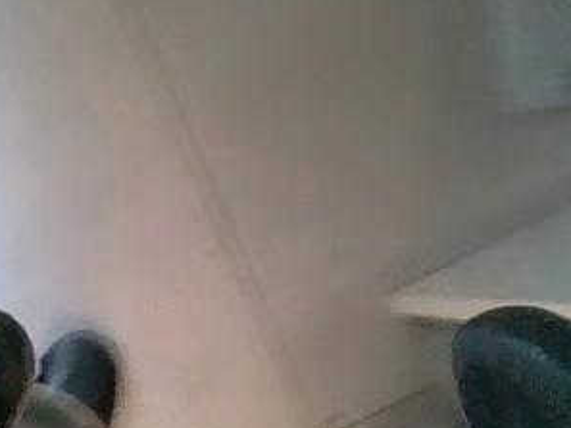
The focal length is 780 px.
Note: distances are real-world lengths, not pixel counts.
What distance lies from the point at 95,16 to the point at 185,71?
8.6 centimetres

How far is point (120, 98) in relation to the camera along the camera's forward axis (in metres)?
0.63

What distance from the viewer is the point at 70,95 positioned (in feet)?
2.05

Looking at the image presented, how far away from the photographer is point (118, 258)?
2.073 ft

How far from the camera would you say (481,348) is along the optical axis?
0.10m

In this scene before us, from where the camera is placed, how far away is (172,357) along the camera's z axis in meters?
0.64

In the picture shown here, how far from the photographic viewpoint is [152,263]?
63.9 cm

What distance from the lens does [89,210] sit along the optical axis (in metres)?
0.63

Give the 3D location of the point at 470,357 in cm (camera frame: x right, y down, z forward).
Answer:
(2.3, 1.8, 10.0)

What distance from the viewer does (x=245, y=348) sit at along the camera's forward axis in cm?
65.5

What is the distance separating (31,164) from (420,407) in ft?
1.28

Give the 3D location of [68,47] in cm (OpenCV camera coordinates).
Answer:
(-17.8, -13.7, 62.6)

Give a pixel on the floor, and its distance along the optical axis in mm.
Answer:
(137, 96), 638 mm

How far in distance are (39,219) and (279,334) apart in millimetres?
223

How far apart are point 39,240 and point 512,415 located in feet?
1.88
